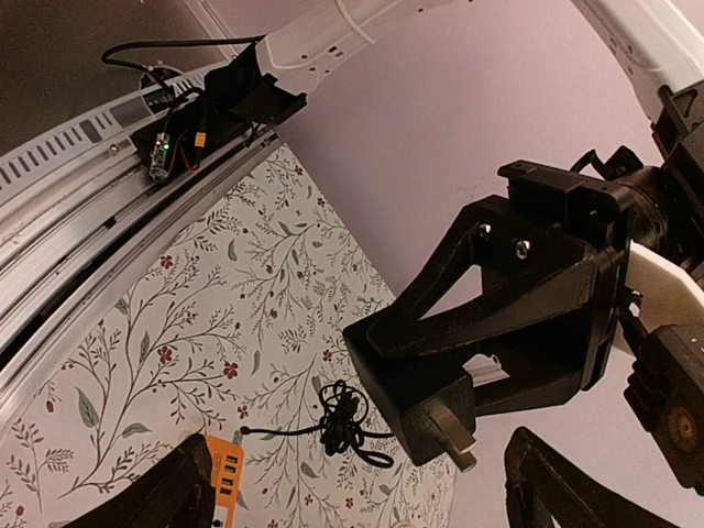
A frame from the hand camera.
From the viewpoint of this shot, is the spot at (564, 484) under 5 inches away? yes
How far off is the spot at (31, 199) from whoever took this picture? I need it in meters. 0.234 meters
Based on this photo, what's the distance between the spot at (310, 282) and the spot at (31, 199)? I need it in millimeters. 369 millimeters
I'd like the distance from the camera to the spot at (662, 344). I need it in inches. 3.4 inches
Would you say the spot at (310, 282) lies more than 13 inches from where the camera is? yes
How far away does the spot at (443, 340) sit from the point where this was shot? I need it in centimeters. 11.3 centimeters
